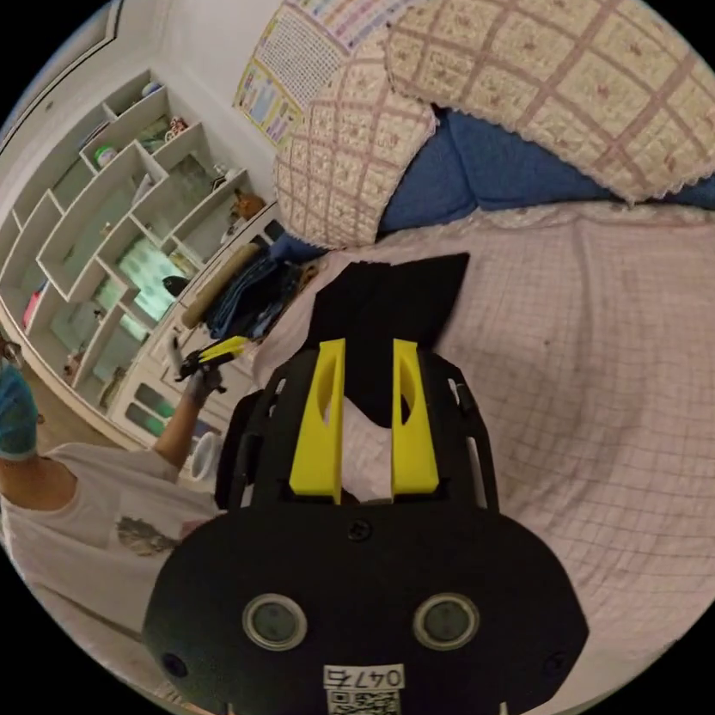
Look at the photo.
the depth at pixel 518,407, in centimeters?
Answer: 26.9 centimeters.
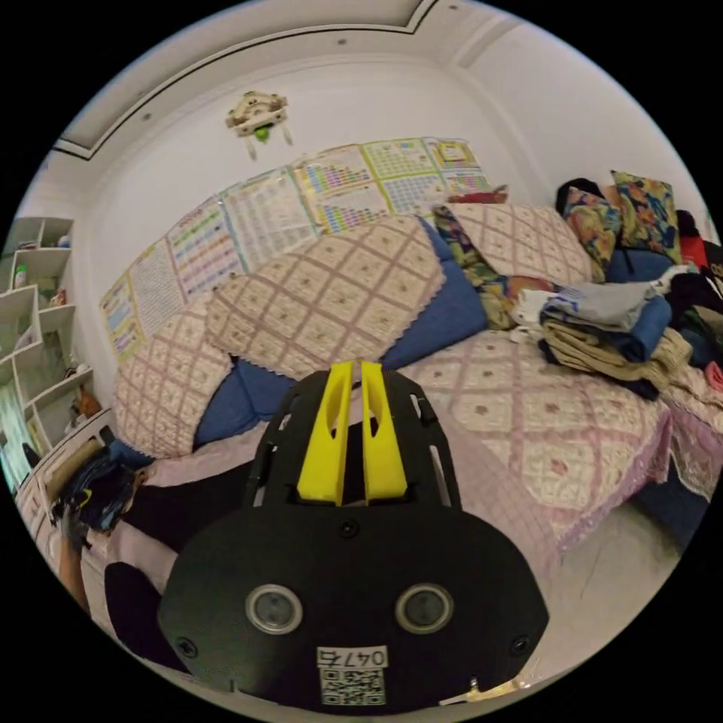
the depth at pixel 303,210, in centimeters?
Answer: 113.2 centimeters.
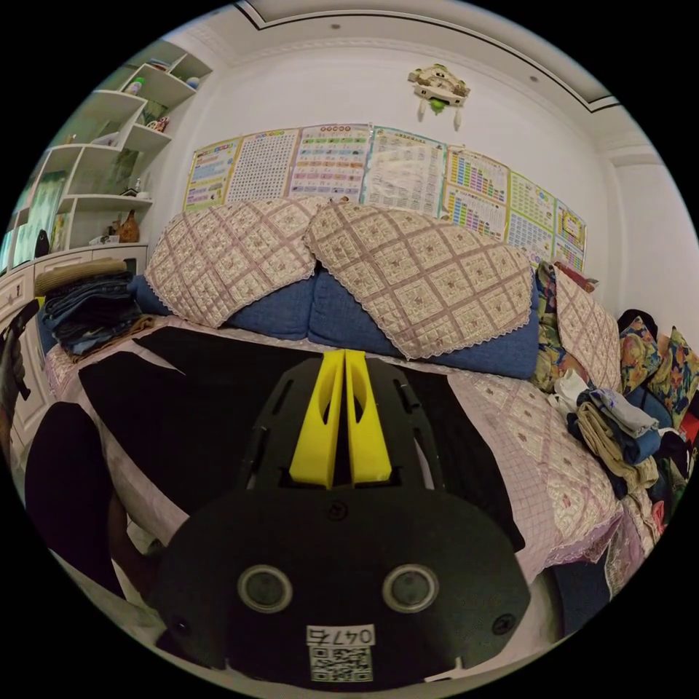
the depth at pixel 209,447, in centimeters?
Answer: 29.8 centimeters.
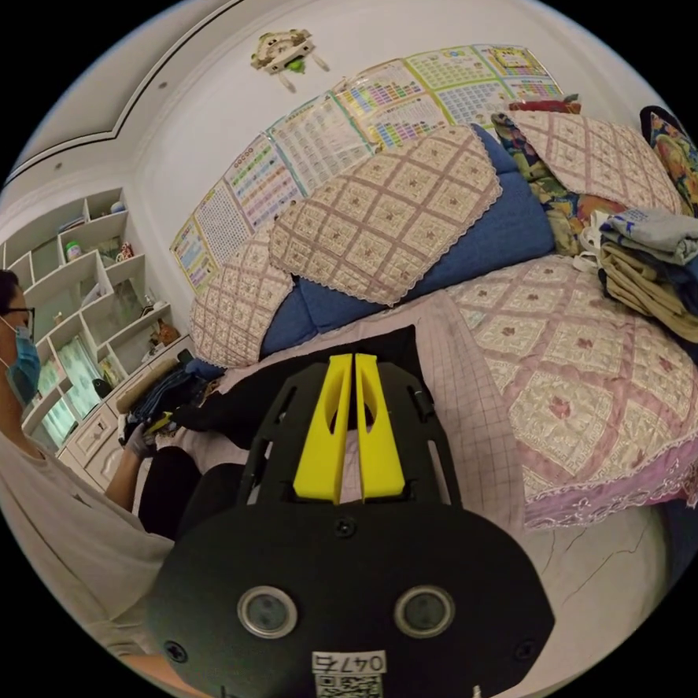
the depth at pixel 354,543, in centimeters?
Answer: 4.0 centimeters.
